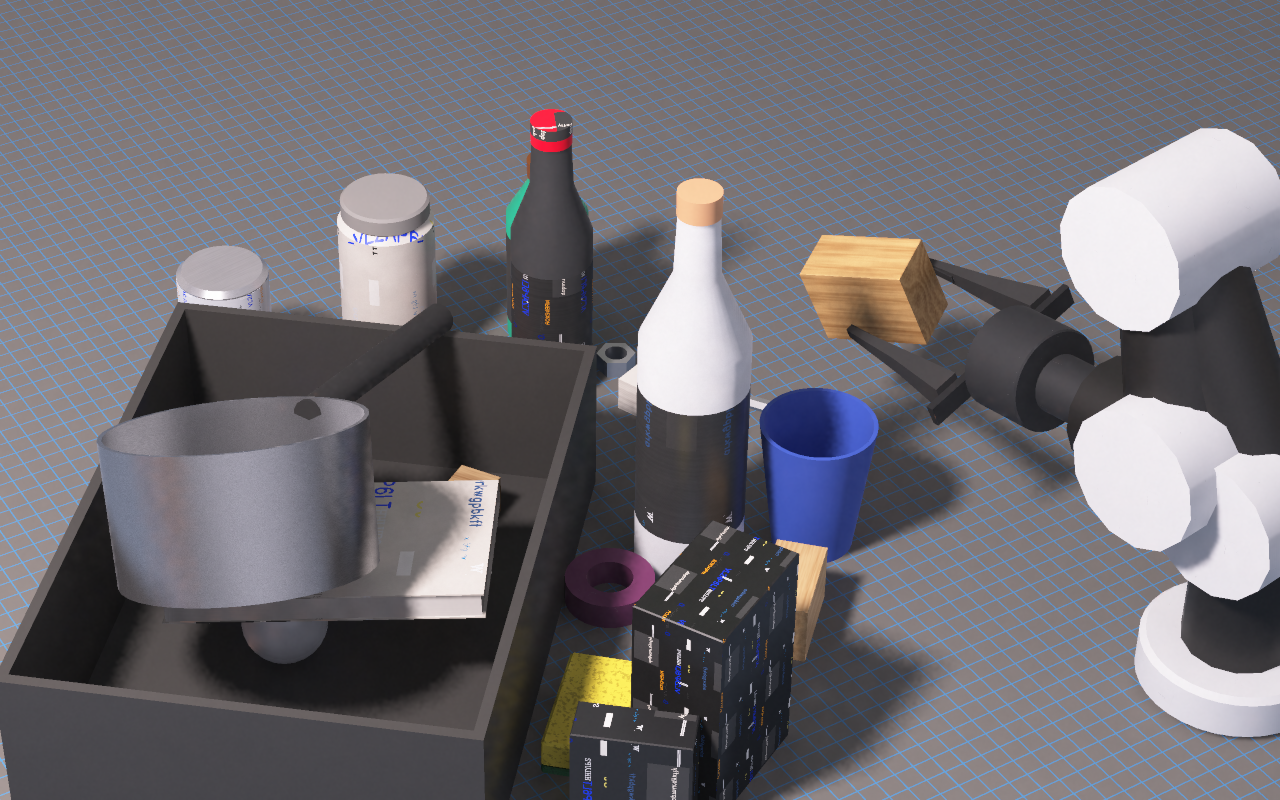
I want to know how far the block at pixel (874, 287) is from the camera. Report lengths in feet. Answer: 6.8
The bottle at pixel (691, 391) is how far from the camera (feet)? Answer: 6.4
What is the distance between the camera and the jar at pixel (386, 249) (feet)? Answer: 7.0
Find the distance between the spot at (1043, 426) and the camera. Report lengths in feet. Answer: 6.5
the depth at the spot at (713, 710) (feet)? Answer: 5.9
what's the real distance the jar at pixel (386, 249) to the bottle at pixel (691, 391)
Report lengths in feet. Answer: 1.0
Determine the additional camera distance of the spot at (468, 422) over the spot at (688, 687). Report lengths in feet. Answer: 1.0
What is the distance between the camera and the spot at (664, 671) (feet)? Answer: 5.9
